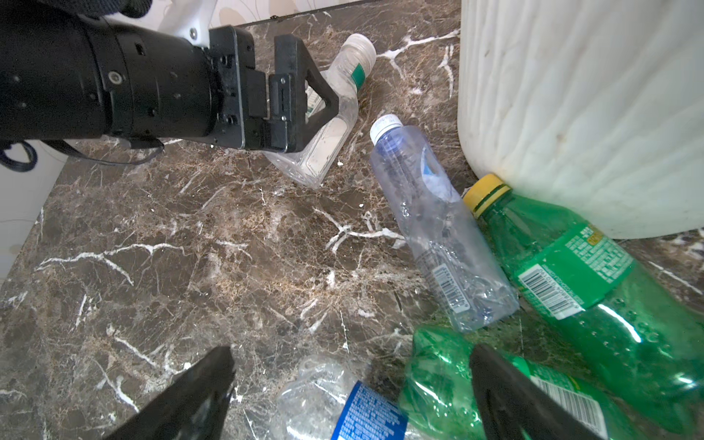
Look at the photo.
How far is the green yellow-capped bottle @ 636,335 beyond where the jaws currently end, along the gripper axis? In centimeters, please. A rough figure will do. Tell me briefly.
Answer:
3 centimetres more.
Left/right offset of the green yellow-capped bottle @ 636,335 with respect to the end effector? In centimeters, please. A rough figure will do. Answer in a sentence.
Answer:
It comes to 15 centimetres right.
